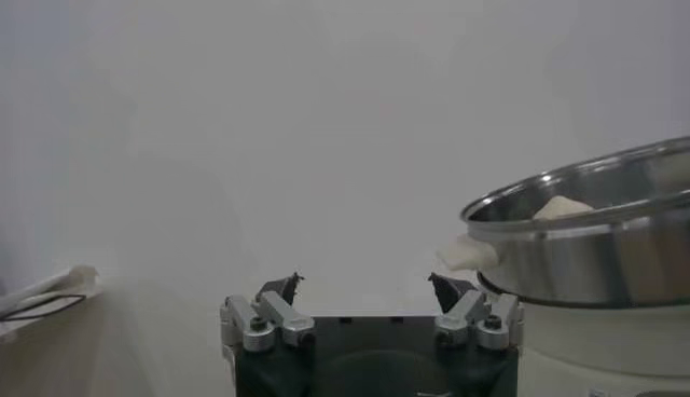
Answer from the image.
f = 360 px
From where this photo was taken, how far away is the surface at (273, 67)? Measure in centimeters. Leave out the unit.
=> 62.8
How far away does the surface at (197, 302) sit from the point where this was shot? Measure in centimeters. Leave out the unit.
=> 68.0
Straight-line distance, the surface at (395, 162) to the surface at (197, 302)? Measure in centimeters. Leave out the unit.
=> 46.0
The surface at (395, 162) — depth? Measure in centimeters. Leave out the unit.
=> 65.5
